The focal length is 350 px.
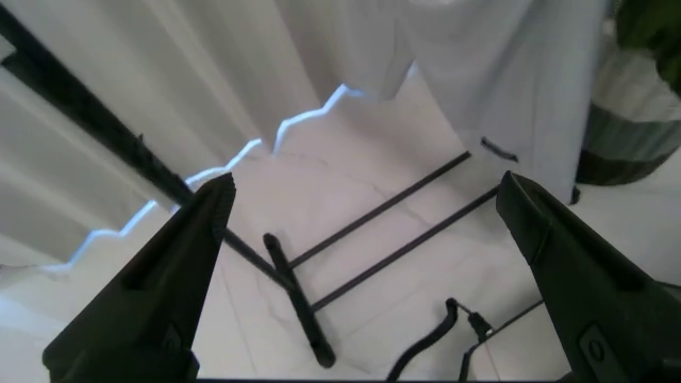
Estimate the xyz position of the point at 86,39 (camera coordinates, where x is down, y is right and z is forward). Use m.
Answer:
(-0.379, -0.624, 0.851)

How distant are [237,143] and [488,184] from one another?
0.842m

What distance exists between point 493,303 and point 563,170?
1.313ft

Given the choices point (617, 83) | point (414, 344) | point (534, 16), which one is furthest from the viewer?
point (414, 344)

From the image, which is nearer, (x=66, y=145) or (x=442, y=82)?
(x=442, y=82)

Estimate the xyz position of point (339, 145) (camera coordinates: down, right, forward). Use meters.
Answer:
(-0.158, 0.007, 1.165)

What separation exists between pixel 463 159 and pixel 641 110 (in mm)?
471

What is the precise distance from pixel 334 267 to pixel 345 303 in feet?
0.336

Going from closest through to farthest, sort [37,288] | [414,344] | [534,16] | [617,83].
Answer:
1. [534,16]
2. [617,83]
3. [414,344]
4. [37,288]

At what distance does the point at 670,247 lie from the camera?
0.738 m

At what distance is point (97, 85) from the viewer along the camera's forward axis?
942 millimetres

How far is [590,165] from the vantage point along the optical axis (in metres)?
0.780

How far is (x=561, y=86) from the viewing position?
40.4cm

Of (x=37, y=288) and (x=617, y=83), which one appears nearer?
(x=617, y=83)

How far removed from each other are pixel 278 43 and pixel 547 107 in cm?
84.1

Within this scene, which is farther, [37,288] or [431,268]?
[37,288]

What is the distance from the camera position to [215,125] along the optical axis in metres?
1.156

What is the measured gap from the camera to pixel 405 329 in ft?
2.606

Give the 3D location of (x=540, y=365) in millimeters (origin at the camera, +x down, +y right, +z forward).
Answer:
(249, 290, 492)

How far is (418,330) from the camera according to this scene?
785 mm

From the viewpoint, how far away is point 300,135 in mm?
1236

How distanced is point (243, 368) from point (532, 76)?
85.6cm

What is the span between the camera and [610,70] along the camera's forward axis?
21.19 inches
